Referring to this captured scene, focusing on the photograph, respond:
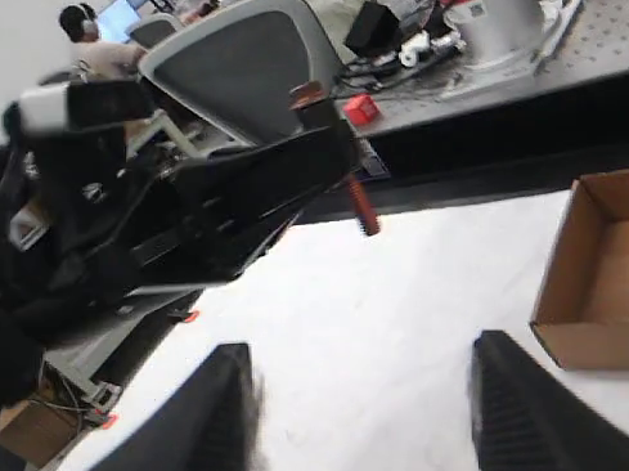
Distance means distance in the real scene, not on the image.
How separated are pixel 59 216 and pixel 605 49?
56.0cm

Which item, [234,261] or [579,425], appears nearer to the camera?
[579,425]

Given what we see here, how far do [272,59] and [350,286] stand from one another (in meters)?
0.844

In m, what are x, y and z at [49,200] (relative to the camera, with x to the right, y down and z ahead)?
(-0.119, -0.016, 0.295)

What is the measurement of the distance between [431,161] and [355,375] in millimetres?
348

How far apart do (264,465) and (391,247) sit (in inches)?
10.58

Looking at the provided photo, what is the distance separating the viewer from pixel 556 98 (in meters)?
0.641

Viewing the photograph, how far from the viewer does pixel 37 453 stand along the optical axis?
2.527 meters

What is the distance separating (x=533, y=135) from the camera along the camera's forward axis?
69.1 centimetres

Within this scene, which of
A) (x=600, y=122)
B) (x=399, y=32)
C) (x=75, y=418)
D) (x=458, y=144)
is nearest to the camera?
(x=600, y=122)

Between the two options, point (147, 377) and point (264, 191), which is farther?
point (147, 377)

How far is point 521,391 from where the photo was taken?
9.8cm

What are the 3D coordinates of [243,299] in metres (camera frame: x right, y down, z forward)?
(-0.091, 0.082, 0.824)

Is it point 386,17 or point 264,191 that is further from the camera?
point 386,17

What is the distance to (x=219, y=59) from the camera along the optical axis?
4.647 ft

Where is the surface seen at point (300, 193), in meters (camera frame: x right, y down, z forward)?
(-0.007, -0.020, 0.308)

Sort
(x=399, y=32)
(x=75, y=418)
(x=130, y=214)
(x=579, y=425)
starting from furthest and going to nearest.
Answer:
(x=75, y=418), (x=399, y=32), (x=130, y=214), (x=579, y=425)

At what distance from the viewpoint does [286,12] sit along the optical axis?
4.188 feet

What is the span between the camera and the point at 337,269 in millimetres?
742

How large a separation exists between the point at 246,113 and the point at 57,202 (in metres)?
1.340

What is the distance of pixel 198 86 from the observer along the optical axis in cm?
152.6

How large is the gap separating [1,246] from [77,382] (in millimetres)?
2390

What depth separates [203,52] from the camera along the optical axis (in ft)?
4.578
